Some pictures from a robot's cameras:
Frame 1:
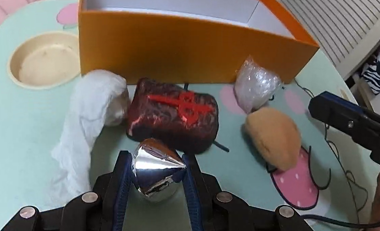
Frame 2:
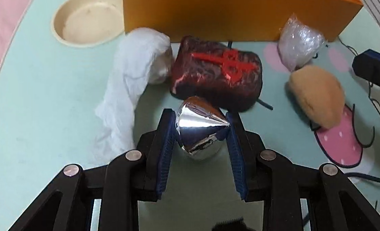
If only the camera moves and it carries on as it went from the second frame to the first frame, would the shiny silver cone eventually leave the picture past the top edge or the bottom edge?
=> the bottom edge
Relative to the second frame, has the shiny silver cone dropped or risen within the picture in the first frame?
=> dropped
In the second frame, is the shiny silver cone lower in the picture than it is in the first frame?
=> no
